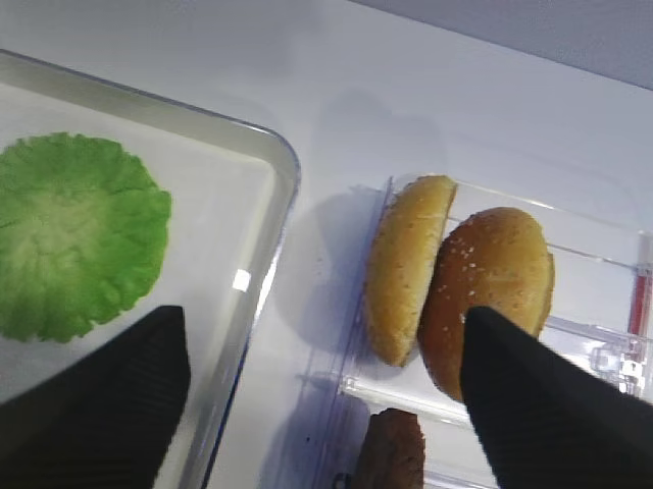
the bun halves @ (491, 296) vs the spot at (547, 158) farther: spot at (547, 158)
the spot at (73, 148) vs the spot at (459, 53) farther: spot at (459, 53)
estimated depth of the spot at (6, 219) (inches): 11.0
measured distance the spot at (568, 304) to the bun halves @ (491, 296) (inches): 5.1
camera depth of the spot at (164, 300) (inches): 11.1
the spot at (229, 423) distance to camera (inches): 10.8
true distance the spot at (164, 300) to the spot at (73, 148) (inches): 4.1
